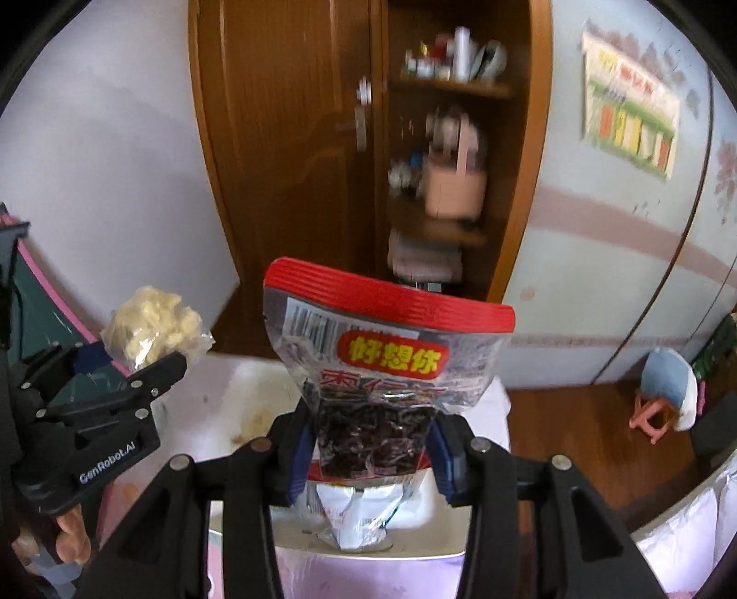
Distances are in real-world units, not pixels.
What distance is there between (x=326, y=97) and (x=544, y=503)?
51.81 inches

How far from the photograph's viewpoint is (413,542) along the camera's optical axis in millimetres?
265

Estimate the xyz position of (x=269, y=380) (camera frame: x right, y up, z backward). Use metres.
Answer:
(-0.146, -0.092, -0.386)

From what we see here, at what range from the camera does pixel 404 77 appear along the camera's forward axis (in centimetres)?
47.1

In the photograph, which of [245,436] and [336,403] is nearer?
[336,403]

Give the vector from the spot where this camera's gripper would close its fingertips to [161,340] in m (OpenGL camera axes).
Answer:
(-0.124, 0.023, -0.003)

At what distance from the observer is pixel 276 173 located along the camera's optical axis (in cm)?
117.1

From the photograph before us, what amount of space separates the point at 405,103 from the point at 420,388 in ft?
3.97

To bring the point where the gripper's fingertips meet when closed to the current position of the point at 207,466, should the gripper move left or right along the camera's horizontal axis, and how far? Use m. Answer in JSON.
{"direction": "left", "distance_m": 0.049}

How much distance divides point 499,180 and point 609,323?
2.446ft

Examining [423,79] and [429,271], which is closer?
[423,79]

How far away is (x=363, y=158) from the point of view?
110.5 centimetres

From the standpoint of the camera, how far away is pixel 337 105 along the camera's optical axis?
0.93 meters

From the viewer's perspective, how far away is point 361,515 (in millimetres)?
237

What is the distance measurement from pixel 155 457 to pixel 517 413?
50.64 inches

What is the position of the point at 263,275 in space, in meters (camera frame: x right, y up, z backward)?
(-0.646, 0.255, -1.613)

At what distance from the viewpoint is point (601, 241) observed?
1.955 feet

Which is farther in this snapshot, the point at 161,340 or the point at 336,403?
the point at 161,340

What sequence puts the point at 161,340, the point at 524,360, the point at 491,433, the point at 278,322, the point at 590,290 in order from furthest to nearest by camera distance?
the point at 524,360 > the point at 590,290 > the point at 491,433 > the point at 161,340 > the point at 278,322

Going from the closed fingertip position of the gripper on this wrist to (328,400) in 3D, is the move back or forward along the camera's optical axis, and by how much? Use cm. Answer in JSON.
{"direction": "back", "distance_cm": 4.7}

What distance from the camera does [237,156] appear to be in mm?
1103

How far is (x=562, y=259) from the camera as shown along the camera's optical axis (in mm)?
664

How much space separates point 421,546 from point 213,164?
5.267ft

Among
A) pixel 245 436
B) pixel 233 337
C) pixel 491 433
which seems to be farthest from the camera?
pixel 233 337

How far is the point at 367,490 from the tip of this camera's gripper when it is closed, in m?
0.19

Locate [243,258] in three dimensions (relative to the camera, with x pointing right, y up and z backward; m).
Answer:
(-0.754, 0.350, -1.539)

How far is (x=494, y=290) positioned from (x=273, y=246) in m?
1.18
